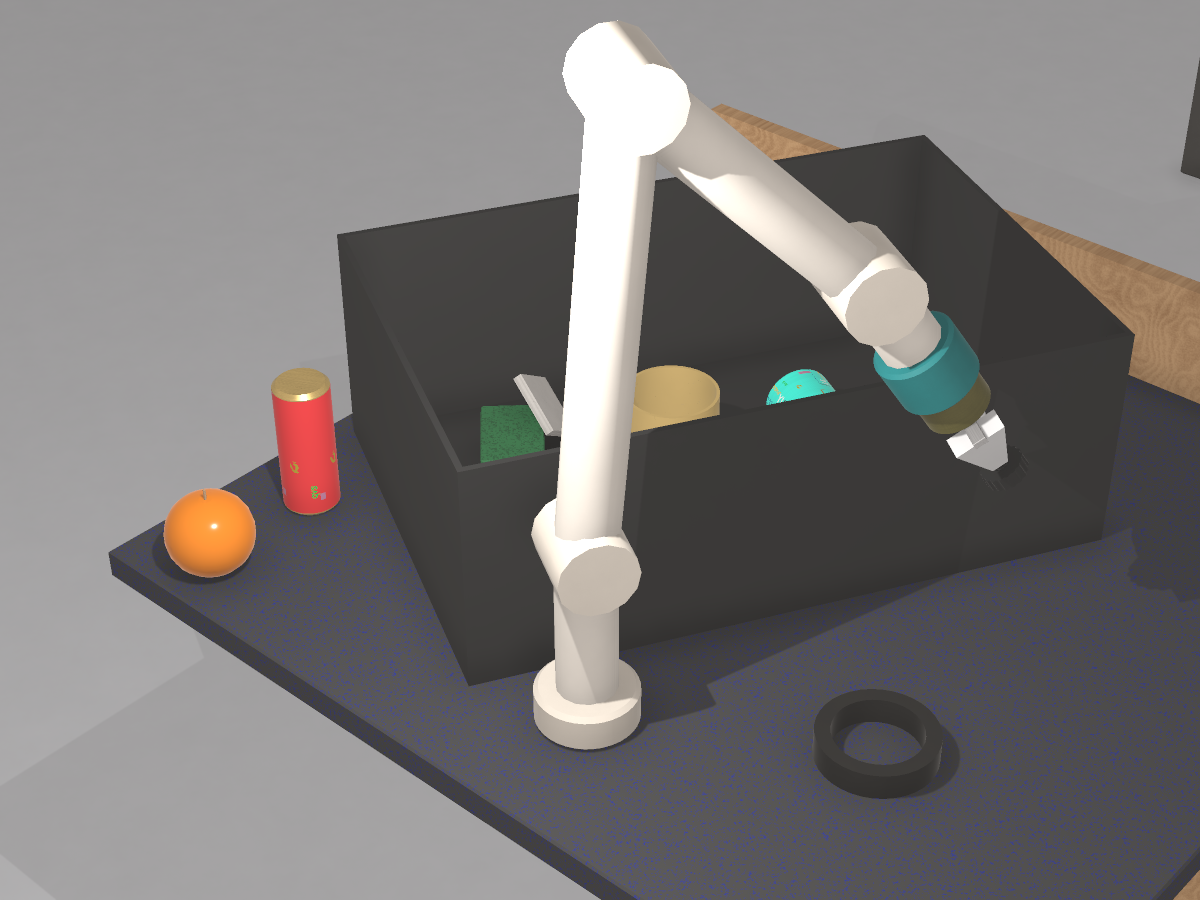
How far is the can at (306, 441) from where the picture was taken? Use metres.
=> 1.92
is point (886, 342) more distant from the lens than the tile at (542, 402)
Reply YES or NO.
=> NO
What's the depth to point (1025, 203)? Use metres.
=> 3.97
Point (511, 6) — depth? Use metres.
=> 4.73
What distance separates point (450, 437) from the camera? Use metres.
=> 2.07
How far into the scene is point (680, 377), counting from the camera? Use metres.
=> 1.97
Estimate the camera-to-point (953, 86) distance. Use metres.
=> 4.39
